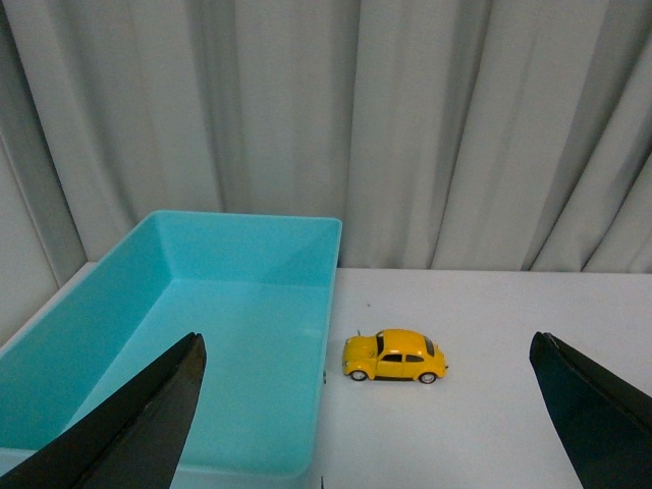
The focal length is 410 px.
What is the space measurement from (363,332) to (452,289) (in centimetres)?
15.3

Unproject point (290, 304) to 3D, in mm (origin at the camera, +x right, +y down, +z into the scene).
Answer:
(-44, 68, 513)

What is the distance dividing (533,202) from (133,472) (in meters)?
0.55

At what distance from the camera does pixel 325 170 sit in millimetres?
501

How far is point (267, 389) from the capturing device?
0.40m

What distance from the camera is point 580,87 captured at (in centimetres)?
43.9

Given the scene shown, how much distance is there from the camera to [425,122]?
0.46 m

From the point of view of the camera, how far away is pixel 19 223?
471 millimetres

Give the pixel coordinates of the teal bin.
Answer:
[245, 220]

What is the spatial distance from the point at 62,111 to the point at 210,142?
17.0 cm

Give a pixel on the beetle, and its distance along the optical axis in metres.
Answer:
(395, 356), 0.398 metres

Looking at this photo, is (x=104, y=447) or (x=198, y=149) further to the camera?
(x=198, y=149)

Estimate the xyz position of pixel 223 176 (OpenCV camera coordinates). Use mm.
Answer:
(-129, -93, 515)

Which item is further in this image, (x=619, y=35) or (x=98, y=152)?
(x=98, y=152)

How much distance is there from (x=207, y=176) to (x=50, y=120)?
0.622ft

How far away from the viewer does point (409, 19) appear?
0.40 metres

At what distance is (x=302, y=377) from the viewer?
415mm

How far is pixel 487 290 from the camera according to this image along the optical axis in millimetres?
548

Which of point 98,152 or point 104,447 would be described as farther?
point 98,152
